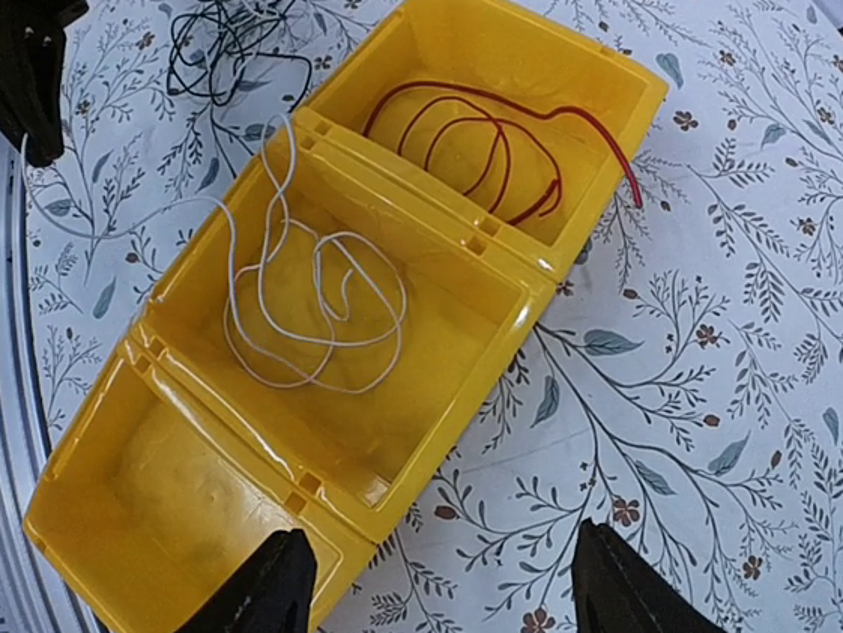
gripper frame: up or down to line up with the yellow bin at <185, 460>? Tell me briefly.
Move the gripper down.
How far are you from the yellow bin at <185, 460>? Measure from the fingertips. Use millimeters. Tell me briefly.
Close to 220mm.
